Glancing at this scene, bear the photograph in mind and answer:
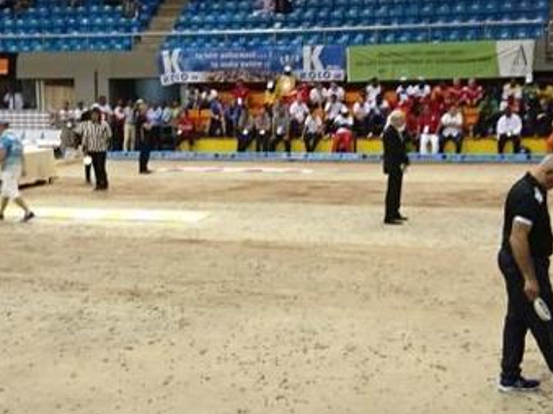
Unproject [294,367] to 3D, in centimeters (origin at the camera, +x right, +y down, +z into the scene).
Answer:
(13, 122, 802)

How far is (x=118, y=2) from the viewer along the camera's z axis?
108 ft

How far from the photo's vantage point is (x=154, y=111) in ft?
96.1

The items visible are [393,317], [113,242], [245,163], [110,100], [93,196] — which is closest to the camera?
[393,317]

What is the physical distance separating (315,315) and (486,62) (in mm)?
18788

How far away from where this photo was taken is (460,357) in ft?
27.0

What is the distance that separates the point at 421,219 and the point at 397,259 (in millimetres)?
3464

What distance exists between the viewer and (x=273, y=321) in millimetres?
9476

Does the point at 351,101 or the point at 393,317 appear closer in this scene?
the point at 393,317

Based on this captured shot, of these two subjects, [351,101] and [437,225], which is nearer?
[437,225]

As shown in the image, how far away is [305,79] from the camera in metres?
28.7

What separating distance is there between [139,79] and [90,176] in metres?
9.42

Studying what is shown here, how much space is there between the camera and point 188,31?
3039 cm

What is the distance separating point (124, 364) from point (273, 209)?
30.0 feet

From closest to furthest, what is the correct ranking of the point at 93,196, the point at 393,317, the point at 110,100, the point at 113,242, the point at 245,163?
the point at 393,317 < the point at 113,242 < the point at 93,196 < the point at 245,163 < the point at 110,100

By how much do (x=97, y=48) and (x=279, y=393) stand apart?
80.8 feet

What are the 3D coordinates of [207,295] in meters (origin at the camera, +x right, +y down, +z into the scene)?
(-0.69, 0.89, 10.59)

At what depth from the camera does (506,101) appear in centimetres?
2630

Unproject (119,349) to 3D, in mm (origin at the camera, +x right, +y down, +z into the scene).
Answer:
(-1279, 1163, 8577)

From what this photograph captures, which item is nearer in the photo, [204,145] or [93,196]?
[93,196]

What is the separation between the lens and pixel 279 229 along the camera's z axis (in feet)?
49.2

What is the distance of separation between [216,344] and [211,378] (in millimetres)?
976

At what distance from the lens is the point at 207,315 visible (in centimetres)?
974
